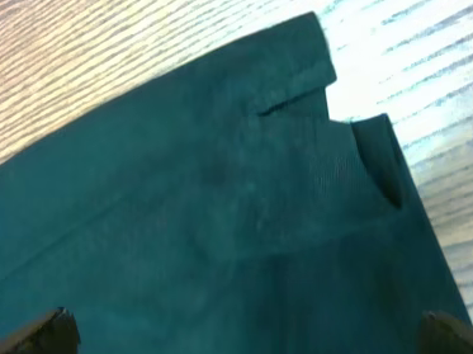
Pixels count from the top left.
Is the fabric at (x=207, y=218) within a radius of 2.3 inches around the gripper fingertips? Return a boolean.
false
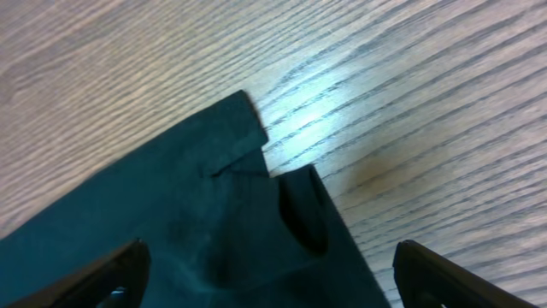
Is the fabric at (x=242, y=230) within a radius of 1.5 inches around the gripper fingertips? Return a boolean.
false
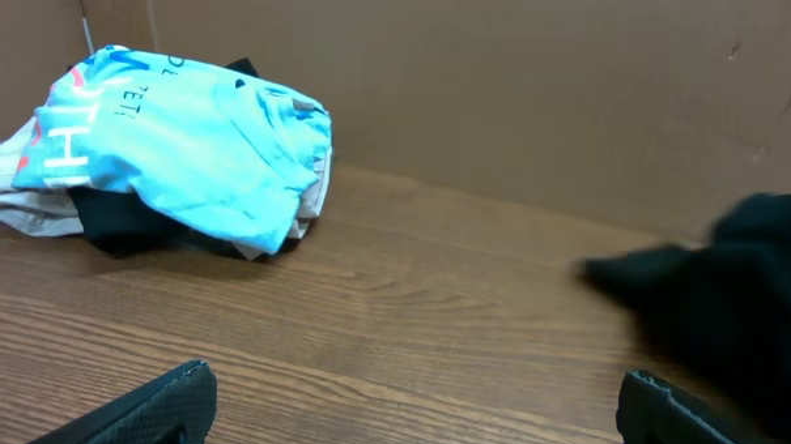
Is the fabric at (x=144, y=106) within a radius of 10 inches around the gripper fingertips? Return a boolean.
false
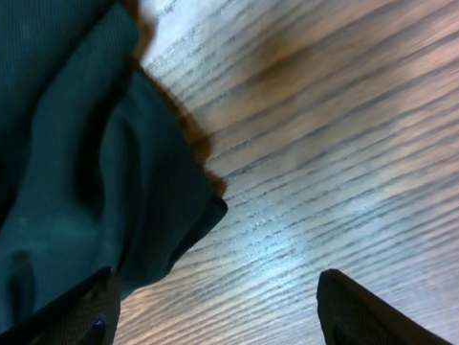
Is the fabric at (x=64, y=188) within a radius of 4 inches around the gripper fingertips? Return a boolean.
true
